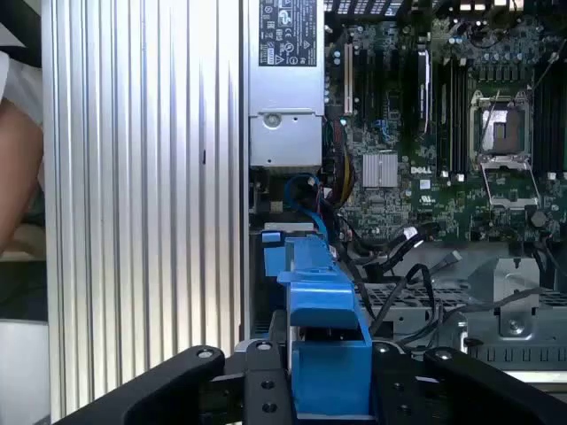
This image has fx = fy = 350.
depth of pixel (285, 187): 376 mm.
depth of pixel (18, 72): 474 mm.
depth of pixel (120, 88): 466 mm.
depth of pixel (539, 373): 365 mm.
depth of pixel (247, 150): 302 mm.
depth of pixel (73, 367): 482 mm.
